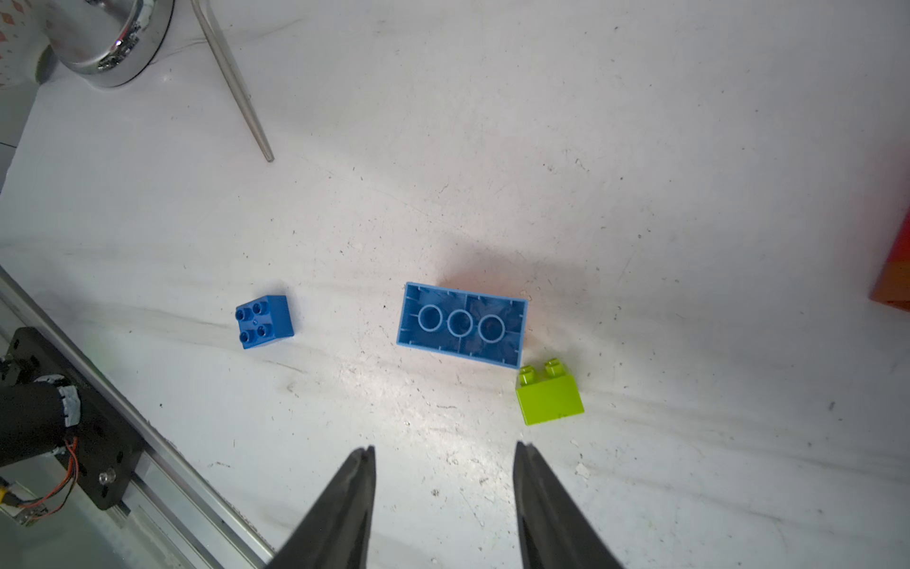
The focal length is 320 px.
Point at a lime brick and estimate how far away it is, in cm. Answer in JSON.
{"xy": [549, 396], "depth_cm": 17.1}
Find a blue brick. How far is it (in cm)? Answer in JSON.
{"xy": [462, 325], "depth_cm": 16.8}
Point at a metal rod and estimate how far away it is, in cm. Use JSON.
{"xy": [231, 78], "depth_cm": 27.8}
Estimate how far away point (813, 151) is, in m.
0.172
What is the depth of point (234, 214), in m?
0.272
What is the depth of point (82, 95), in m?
0.334
